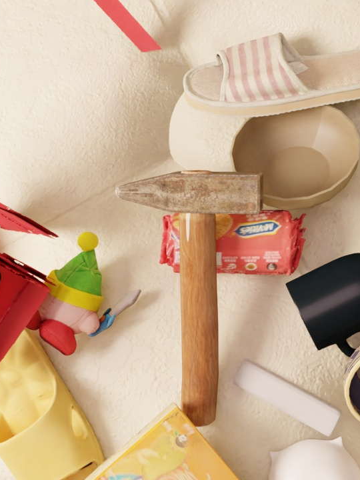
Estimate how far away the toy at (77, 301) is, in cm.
74.5
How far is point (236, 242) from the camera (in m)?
0.69
